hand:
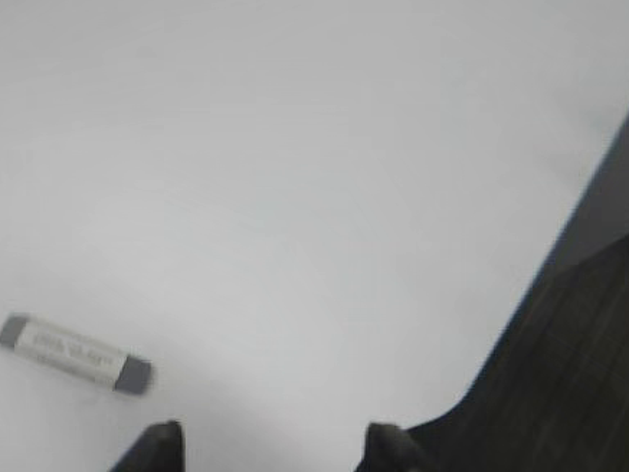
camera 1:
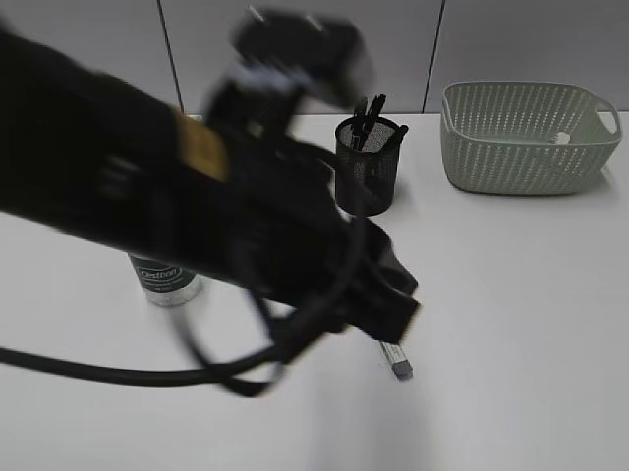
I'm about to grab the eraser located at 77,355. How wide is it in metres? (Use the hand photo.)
0.017

